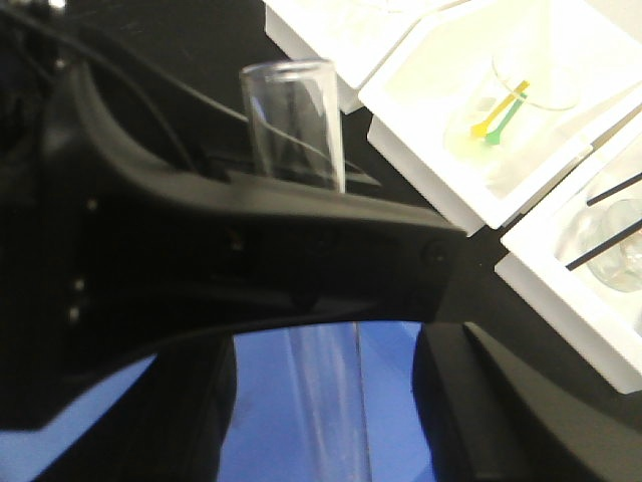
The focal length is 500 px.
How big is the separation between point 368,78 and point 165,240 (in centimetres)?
36.2

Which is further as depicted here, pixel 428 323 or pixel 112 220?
pixel 428 323

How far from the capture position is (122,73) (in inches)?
4.31

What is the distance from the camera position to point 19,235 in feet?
0.199

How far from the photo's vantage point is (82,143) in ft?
0.202

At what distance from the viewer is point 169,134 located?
0.396 ft

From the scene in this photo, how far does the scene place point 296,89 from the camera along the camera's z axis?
0.341ft

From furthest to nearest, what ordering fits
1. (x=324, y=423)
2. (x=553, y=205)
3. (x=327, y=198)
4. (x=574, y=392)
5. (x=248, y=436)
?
(x=574, y=392)
(x=553, y=205)
(x=248, y=436)
(x=324, y=423)
(x=327, y=198)

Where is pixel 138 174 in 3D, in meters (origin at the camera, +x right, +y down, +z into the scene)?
(-0.025, -0.007, 0.068)

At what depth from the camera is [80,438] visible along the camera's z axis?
7.4cm

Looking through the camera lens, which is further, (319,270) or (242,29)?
(242,29)

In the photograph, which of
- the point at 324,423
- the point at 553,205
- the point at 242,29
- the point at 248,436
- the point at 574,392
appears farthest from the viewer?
the point at 242,29

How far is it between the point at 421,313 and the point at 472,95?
386 millimetres

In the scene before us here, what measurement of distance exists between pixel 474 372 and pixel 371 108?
0.339 metres

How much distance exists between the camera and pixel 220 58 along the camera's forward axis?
48.7cm

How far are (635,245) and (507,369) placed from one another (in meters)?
0.373

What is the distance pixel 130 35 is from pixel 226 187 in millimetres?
460

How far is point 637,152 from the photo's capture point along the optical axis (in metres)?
0.447

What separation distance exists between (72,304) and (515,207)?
13.66 inches

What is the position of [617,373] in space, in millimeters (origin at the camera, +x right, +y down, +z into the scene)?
(209, 102, 353)

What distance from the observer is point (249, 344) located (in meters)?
0.342

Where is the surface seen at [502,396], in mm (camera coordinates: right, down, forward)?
(30, 28, 84)
